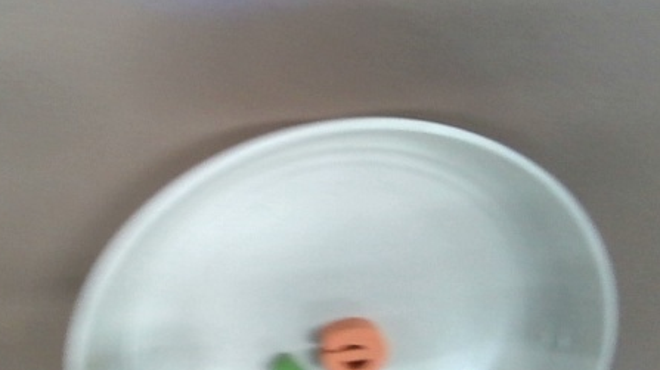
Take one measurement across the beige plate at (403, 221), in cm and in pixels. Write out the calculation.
Real size: about 19.0 cm
Edges: (89, 276), (615, 347)
Size in pixels = sqrt((615 - 89)^2 + (347 - 276)^2) = 531 px
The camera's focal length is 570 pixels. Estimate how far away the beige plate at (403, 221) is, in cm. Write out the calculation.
Depth = focal length * real size / size in pixels = 570 * 19.0 / 531 = 20.4 cm
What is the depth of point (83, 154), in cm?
18.8
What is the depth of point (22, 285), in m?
0.206
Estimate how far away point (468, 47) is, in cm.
18.6
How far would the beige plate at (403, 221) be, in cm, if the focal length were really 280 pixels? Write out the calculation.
Depth = focal length * real size / size in pixels = 280 * 19.0 / 531 = 10.0 cm
